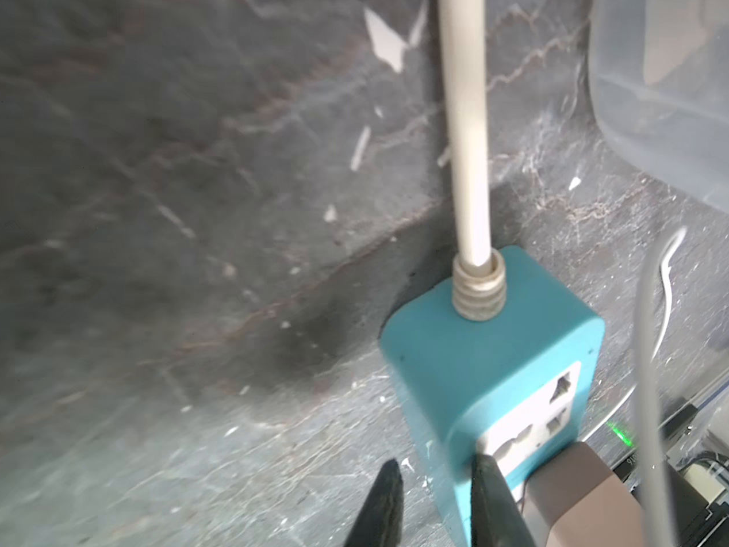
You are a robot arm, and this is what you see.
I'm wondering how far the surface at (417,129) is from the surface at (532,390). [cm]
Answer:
Roughly 6.0 centimeters in a straight line.
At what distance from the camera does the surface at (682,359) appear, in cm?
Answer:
It's 26.5 centimeters away.
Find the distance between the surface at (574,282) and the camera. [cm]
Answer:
Around 12.8 centimeters.
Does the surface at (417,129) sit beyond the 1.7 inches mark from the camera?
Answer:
Yes
